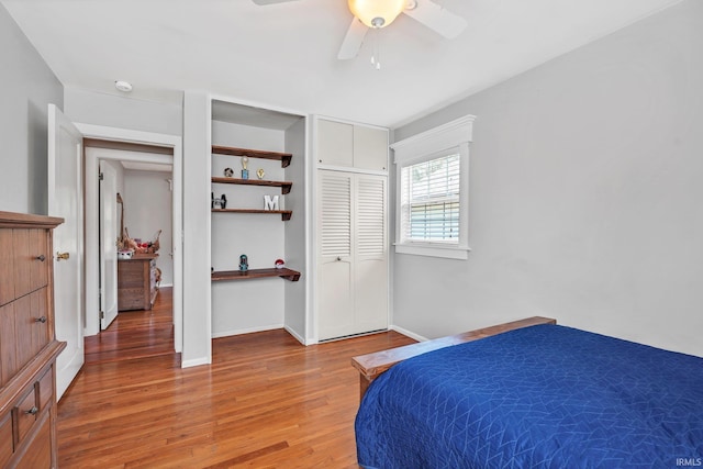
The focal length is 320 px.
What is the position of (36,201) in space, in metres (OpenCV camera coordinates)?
(-2.16, -0.23, 2.22)

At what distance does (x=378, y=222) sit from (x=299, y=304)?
1.27 meters

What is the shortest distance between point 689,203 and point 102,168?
5202mm

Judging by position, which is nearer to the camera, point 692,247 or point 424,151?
point 692,247

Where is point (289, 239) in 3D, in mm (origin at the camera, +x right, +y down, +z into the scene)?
(-724, 64, 3771)

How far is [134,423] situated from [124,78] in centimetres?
250

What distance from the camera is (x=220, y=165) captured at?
357 cm

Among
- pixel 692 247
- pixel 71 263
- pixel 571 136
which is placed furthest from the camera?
pixel 71 263

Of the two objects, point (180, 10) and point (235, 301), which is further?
point (235, 301)

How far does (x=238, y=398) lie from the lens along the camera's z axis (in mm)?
2320

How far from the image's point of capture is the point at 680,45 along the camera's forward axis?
1658 mm

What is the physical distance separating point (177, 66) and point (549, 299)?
313cm

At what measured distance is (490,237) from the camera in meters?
2.64

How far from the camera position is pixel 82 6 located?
68.9 inches

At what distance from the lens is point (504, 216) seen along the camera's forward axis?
253 centimetres

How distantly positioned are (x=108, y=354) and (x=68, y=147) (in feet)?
6.25

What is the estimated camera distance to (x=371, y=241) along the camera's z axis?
3.68 m

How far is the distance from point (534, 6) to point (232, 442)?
9.53 ft

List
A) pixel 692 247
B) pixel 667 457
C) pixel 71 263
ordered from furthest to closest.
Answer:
pixel 71 263, pixel 692 247, pixel 667 457

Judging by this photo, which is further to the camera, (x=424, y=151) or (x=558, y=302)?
(x=424, y=151)

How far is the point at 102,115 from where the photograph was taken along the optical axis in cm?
281

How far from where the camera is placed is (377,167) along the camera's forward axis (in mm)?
3689

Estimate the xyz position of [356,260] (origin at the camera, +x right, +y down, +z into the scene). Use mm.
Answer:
(55, 293, 3596)
